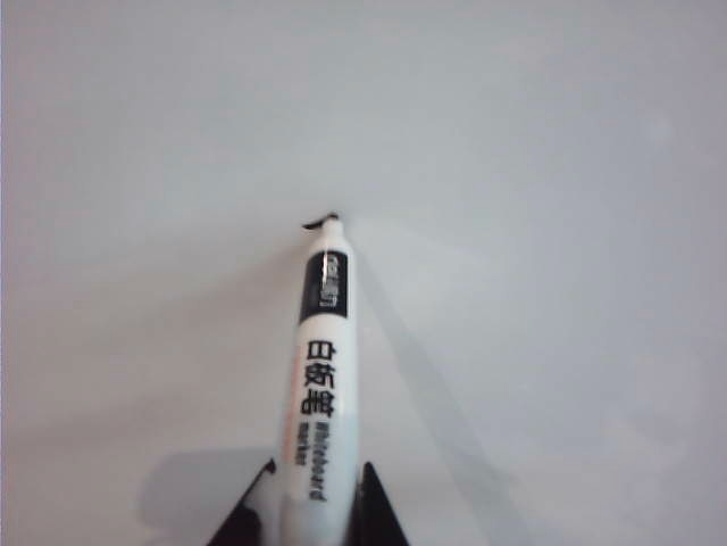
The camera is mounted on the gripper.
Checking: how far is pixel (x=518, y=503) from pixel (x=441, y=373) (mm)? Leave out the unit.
49
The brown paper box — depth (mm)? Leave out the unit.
not in view
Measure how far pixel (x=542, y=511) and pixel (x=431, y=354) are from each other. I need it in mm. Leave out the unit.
61
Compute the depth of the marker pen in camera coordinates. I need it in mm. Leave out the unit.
119
